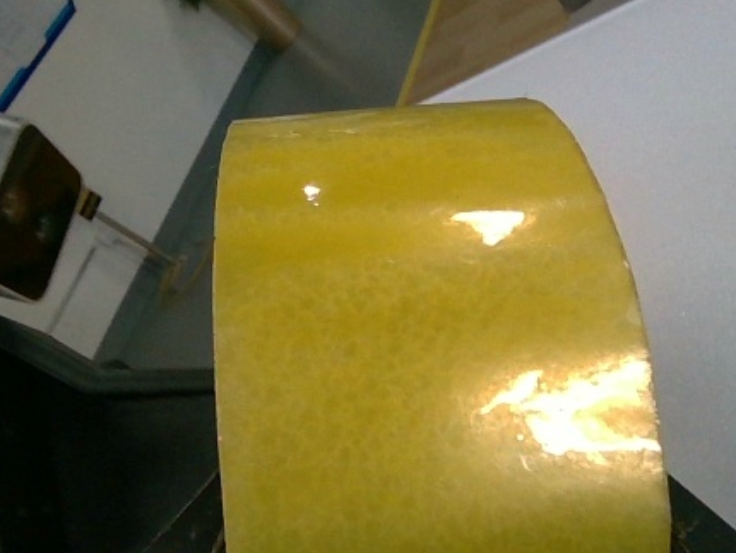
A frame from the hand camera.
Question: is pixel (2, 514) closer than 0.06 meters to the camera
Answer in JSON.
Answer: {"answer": false}

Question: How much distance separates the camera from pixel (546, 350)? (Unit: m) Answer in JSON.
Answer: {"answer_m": 0.073}

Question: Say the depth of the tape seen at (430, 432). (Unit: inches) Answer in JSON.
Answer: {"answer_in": 2.7}

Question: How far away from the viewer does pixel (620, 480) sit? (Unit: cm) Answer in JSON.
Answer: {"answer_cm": 6.9}

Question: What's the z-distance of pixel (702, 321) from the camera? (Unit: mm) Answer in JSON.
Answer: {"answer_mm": 428}

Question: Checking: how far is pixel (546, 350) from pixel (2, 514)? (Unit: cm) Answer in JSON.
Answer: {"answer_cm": 9.3}

